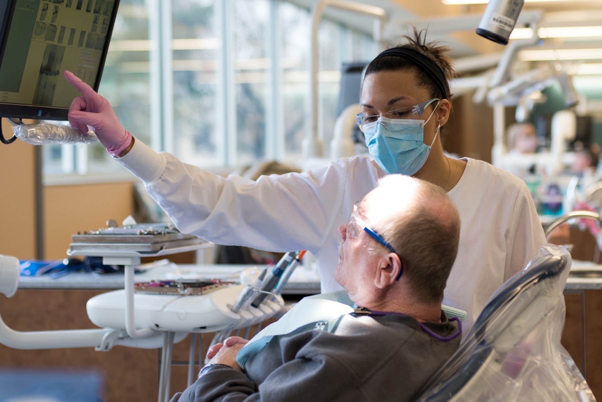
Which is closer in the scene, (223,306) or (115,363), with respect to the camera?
(223,306)

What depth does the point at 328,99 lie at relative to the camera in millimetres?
9273

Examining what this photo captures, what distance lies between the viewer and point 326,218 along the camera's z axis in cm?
168

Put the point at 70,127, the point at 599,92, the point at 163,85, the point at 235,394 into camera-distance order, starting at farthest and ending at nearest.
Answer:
the point at 599,92, the point at 163,85, the point at 70,127, the point at 235,394

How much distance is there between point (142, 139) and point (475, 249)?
451 cm

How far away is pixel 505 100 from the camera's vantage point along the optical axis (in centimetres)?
536

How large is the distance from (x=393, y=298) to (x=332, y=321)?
129 millimetres

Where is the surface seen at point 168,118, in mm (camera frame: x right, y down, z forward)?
(-1258, -782, 5909)

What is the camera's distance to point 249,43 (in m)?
7.10

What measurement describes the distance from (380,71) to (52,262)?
1.80 metres

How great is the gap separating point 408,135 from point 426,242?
438 millimetres

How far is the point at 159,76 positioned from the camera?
5.82 meters

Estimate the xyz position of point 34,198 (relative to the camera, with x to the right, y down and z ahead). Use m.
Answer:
(-1.55, -0.01, 3.61)

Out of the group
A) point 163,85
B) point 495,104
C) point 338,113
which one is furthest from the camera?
point 495,104

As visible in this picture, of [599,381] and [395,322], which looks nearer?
[395,322]

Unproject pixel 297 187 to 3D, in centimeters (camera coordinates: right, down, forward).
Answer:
(-1, -4, 167)

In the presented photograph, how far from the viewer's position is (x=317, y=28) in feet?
11.1

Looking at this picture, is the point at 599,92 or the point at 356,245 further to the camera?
the point at 599,92

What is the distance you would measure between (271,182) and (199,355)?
1.08 meters

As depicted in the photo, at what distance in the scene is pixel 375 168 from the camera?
1712mm

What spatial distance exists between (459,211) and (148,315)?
3.11ft

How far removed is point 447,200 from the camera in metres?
1.25

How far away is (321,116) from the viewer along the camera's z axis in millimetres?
9048
